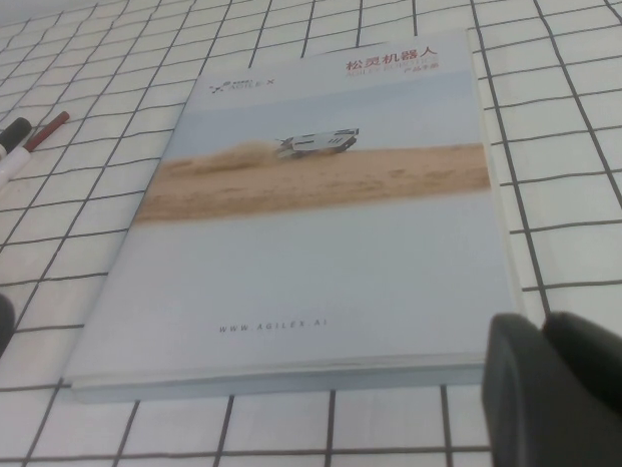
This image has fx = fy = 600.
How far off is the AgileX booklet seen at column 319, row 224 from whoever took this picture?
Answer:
Approximately 35 cm
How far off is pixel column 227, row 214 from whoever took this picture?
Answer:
Approximately 37 cm
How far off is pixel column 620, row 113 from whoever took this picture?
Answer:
Approximately 37 cm
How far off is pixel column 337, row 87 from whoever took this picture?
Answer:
Approximately 46 cm
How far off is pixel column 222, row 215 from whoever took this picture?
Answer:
Approximately 38 cm
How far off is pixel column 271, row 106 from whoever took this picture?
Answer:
Approximately 46 cm
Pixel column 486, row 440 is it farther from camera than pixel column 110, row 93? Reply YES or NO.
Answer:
NO
